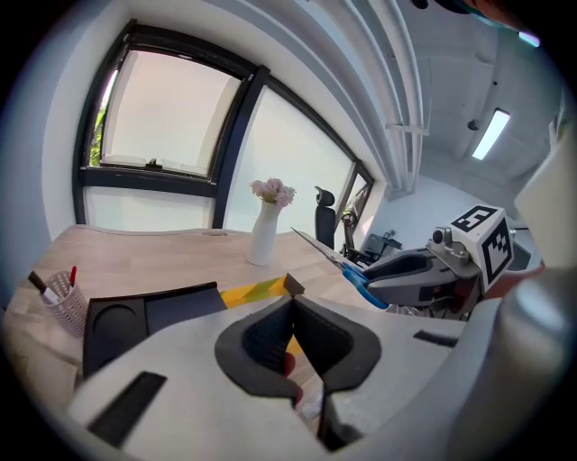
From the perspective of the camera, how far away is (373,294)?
13.1 centimetres

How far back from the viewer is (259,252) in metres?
0.486

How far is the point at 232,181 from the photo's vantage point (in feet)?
2.907

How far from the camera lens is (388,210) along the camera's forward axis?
293.4 cm

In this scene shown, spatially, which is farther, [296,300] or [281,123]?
[281,123]

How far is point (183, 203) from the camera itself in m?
0.745

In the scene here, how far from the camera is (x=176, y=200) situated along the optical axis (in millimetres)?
705

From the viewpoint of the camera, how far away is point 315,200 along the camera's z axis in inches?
63.22

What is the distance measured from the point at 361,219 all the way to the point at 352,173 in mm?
1103

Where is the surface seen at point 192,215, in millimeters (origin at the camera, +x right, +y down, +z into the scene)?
(-674, -102, 818)

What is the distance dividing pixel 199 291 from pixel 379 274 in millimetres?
322

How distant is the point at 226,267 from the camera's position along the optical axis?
427 millimetres

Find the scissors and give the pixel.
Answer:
[336,259]

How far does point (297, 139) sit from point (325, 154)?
17.32 inches

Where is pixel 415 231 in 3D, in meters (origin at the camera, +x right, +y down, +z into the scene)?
(2.880, 0.033, 2.498)

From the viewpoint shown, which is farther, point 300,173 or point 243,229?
point 300,173

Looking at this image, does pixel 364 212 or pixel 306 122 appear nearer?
pixel 306 122

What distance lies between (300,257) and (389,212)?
3.330 meters
